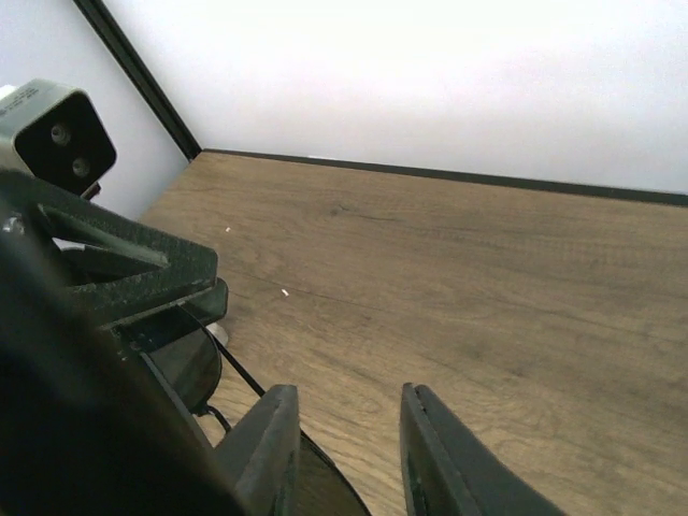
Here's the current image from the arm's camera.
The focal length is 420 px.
Point [397, 102] sits 57.0 centimeters from the camera.
The camera sees point [461, 186] at a depth of 57.2 centimeters.
Point [390, 345] sits 45.5 centimeters from the camera.
Of point [213, 114] and point [629, 68], the camera is farther from point [213, 114].
